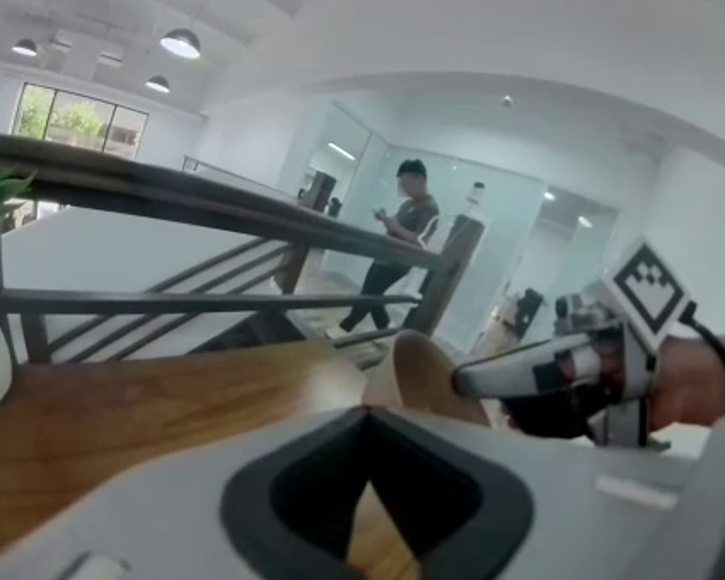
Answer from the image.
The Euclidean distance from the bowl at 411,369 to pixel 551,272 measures 4.09 metres.
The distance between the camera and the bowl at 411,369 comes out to 0.19 metres.
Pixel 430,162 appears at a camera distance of 3.49 metres.
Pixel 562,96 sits 1.03 metres from the camera.
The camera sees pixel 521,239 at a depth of 2.81 metres.
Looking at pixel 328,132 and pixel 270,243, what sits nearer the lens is pixel 270,243.
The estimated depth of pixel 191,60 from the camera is 3.56 metres.
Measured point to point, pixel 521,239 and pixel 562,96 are 2.00 metres apart.
